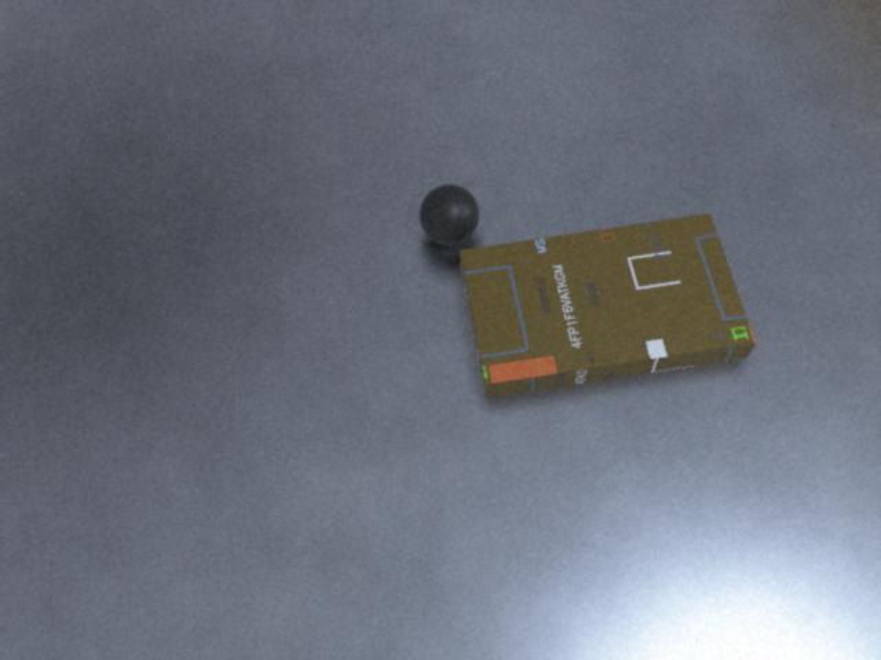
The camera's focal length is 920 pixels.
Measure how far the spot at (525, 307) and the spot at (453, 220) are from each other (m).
0.090 m
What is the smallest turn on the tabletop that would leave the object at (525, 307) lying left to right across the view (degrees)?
8 degrees
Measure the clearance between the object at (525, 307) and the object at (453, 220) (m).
0.011 m
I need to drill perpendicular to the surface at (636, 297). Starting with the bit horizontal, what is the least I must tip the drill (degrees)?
90 degrees
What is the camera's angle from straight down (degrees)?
28 degrees
